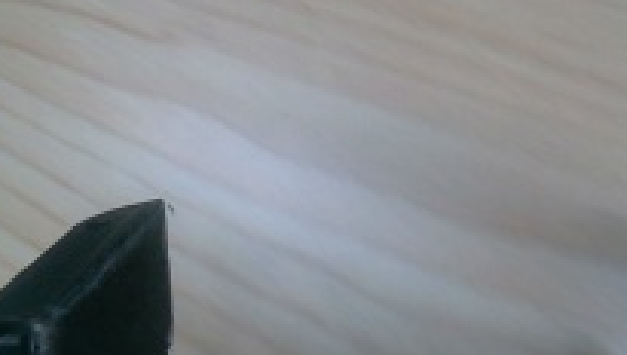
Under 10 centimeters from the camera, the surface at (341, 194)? No
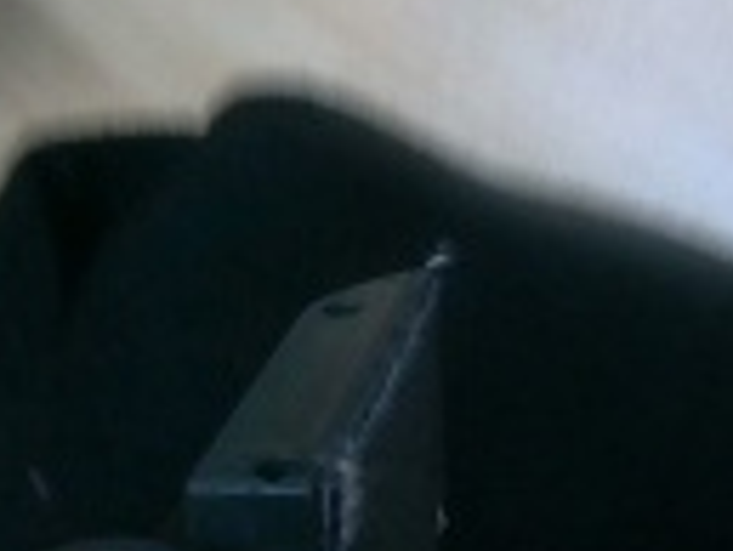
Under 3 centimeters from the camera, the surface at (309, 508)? No
